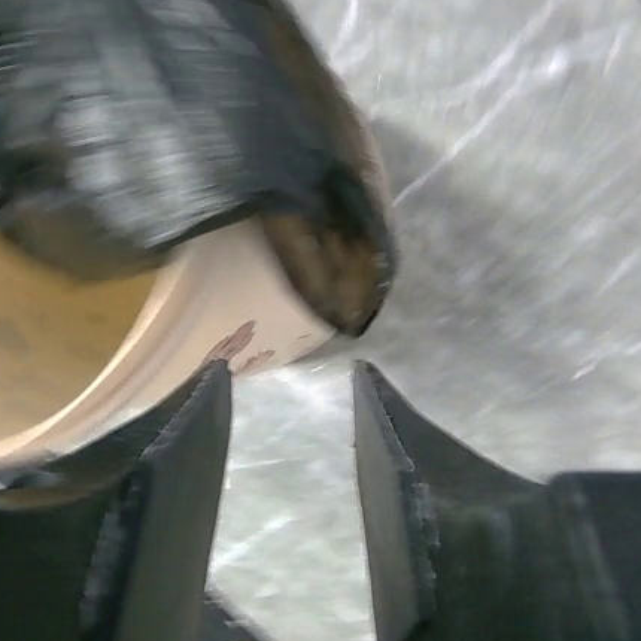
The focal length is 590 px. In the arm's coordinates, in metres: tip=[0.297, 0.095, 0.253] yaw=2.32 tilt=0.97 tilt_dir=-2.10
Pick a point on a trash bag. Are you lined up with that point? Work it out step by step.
Trash bag: at (128, 102)
Spot straight below the gripper: (454, 343)
Offset right in the image ~ -0.033 m
Offset up in the image ~ 0.067 m
Image right, in the arm's axes = (cos(yaw), sin(yaw)) = (cos(2.32), sin(2.32)) = (-0.681, 0.732)
Image up, in the arm's axes = (-sin(yaw), cos(yaw)) = (-0.732, -0.681)
Move = offset right * image right + offset up * image up = -0.033 * (-0.681, 0.732) + 0.067 * (-0.732, -0.681) = (-0.027, -0.070) m
Target = tip + move = (0.297, 0.095) + (-0.027, -0.070) = (0.270, 0.025) m
Distance to move = sqrt((-0.027)**2 + (-0.070)**2) = 0.075 m
Lined up (within 0.02 m)? 0.075 >= 0.02, so no
